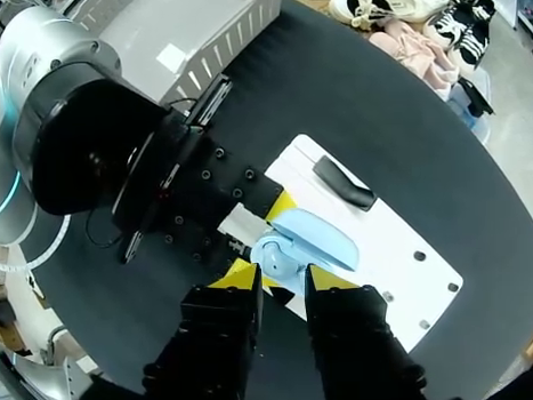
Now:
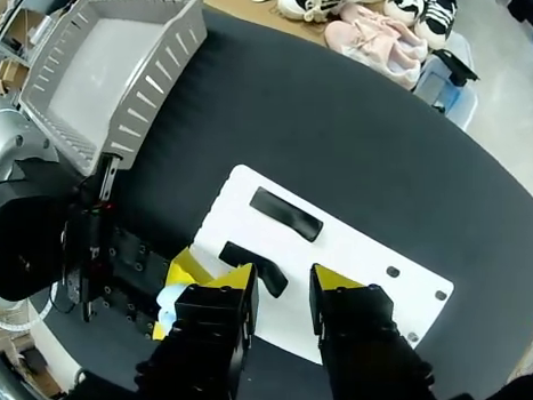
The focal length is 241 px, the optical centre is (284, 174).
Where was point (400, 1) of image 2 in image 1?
[439, 26]
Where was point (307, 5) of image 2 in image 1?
[357, 11]
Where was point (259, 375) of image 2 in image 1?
[274, 350]
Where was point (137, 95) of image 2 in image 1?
[214, 48]
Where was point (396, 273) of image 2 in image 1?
[422, 258]
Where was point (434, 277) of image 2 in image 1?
[449, 269]
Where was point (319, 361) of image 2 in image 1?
hidden
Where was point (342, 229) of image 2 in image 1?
[383, 208]
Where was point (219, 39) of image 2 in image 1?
[290, 20]
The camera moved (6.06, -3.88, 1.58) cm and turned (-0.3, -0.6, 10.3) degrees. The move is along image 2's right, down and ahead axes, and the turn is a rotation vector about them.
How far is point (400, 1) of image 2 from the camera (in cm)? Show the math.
Same point in image 1: (439, 26)
Lens distortion: too large to triangulate
Depth by eye ≈ 48.8 cm
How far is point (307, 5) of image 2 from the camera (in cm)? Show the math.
Same point in image 1: (357, 11)
Lens distortion: too large to triangulate
Depth by eye ≈ 49.6 cm
